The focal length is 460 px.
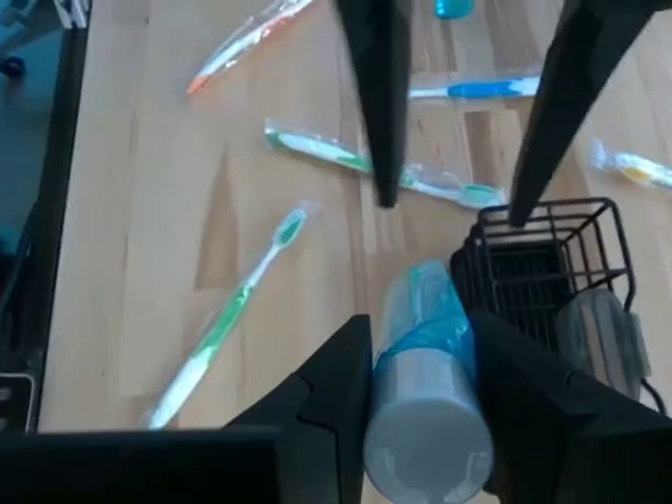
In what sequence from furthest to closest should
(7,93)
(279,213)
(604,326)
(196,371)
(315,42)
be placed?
(7,93), (315,42), (279,213), (196,371), (604,326)

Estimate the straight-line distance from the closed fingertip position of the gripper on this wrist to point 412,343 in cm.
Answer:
1.7

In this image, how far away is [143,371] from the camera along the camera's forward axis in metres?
0.33

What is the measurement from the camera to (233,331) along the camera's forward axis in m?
0.33

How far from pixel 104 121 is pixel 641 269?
0.43m

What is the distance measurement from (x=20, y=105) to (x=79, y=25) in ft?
3.98

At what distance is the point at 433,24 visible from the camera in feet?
1.26

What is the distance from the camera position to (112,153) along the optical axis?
379 mm

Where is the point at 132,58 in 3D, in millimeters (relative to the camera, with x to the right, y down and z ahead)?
(-172, -165, 403)

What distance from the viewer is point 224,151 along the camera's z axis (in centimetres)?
36.9

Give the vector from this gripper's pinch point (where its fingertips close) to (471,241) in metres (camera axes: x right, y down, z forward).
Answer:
(0.058, -0.024, 0.151)

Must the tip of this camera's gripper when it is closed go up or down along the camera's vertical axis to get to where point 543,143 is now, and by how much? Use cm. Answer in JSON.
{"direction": "up", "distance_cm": 4.5}

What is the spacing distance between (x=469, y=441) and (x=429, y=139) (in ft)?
1.03

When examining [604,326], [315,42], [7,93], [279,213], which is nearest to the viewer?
[604,326]

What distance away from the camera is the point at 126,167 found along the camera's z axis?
1.226ft

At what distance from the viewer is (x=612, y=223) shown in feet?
1.05

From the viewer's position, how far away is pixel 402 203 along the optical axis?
13.47 inches

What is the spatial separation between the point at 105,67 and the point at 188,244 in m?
0.18

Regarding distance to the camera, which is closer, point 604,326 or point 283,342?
point 604,326

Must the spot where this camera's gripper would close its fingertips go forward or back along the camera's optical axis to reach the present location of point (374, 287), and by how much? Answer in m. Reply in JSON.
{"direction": "forward", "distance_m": 0.219}

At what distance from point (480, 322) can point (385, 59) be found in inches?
2.64

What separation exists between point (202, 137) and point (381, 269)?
18.0 centimetres

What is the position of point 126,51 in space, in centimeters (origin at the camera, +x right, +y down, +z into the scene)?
(-17.8, -17.2, 40.6)

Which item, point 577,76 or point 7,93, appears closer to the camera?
point 577,76

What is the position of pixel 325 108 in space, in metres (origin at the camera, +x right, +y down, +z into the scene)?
(-0.007, -0.117, 0.372)

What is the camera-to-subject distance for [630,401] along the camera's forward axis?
0.199 feet

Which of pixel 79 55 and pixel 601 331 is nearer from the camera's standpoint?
pixel 601 331
